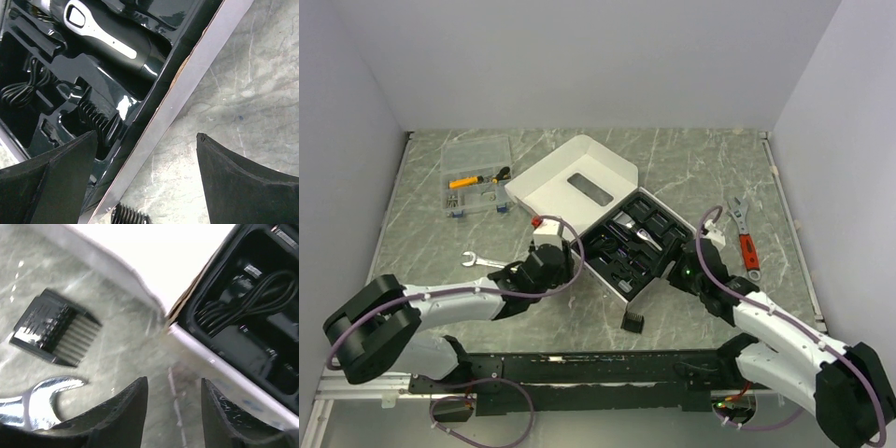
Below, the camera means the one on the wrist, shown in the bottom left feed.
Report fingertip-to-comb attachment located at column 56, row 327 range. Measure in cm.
10.3

